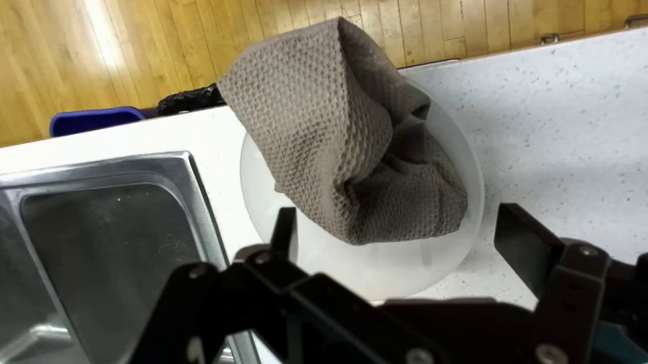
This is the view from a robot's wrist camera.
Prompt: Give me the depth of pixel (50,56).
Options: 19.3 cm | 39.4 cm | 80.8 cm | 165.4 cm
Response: 165.4 cm

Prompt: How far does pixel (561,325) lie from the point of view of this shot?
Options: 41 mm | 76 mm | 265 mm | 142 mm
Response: 76 mm

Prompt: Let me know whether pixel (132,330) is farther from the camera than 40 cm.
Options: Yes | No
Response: Yes

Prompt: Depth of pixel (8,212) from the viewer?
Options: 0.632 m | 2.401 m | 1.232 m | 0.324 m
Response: 0.632 m

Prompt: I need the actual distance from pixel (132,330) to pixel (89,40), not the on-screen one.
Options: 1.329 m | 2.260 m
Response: 1.329 m

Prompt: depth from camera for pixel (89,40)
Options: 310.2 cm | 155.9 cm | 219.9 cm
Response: 155.9 cm

